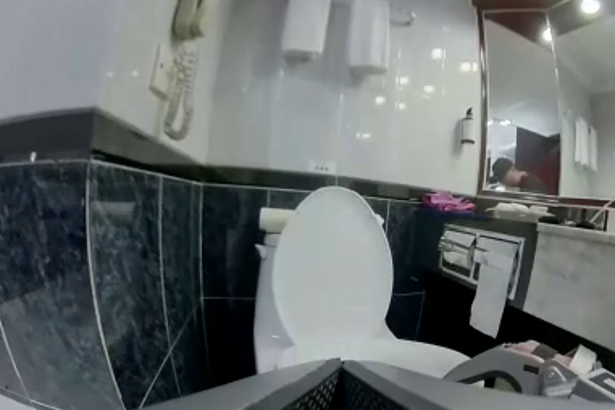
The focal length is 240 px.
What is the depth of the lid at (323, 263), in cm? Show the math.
Actual size: about 34.8 cm
Edge pixels: (273, 267), (390, 259)
Size in the image = sqrt((390 - 273)^2 + (267 - 259)^2) = 117 px
Depth = focal length * actual size / size in the image = 240 * 34.8 / 117 = 71.4 cm
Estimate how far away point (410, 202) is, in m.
0.992
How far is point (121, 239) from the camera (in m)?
0.298
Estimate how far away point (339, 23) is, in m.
0.778
